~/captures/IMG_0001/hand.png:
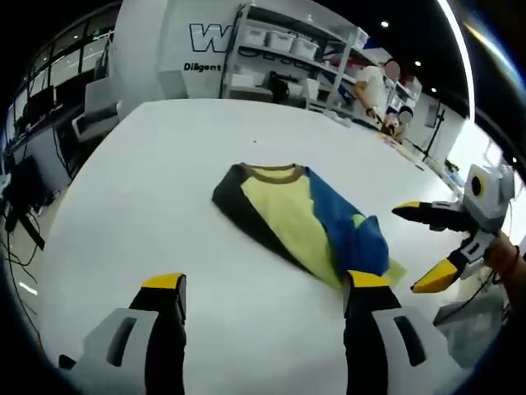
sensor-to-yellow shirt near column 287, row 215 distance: 258 millimeters.
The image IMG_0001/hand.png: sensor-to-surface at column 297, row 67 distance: 2244 millimeters.
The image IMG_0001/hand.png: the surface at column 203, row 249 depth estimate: 205 millimeters.
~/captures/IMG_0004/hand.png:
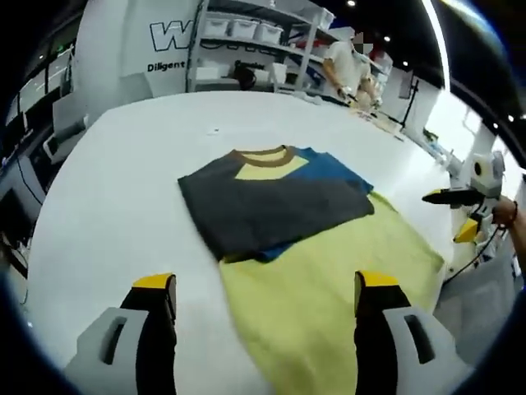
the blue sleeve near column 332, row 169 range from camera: 356 millimeters.
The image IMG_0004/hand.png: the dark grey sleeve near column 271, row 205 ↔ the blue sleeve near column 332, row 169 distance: 193 millimeters.
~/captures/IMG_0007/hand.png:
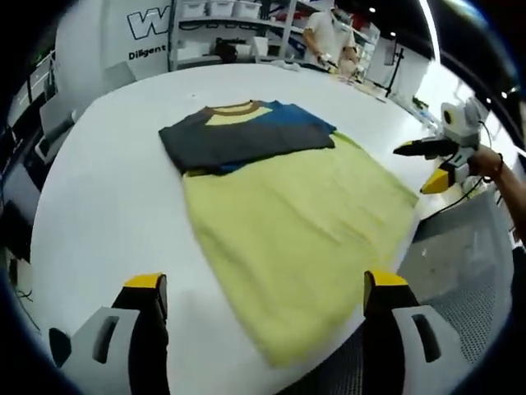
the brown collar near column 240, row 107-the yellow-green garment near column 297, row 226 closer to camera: The yellow-green garment.
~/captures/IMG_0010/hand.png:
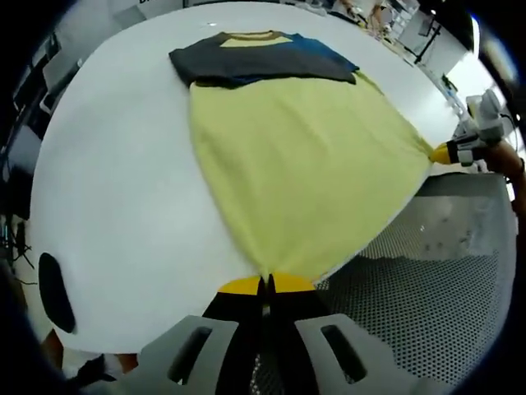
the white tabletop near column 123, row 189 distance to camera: 123 millimeters.
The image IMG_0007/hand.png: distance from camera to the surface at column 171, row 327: 104 millimeters.
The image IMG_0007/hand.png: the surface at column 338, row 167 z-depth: 274 millimeters.
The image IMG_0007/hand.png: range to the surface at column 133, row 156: 227 millimeters.
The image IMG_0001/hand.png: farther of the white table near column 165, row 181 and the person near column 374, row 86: The person.
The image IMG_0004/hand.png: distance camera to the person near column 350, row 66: 1096 millimeters.
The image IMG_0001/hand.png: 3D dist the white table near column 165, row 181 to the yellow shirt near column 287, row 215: 226 millimeters.
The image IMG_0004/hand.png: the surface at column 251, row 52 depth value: 2012 millimeters.
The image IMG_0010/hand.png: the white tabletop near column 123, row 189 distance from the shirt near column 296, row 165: 166 millimeters.
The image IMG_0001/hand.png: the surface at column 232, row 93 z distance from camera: 1837 millimeters.
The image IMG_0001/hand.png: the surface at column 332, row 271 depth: 202 millimeters.
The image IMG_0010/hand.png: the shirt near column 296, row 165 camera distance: 156 millimeters.
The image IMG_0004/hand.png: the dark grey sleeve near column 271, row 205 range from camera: 242 millimeters.
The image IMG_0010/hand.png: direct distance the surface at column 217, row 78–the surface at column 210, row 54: 84 millimeters.
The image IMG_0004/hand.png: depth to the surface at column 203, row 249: 181 millimeters.
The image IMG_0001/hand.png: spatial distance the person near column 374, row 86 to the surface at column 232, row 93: 1586 millimeters.
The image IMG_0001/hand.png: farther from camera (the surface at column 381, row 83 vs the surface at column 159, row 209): The surface at column 381, row 83.
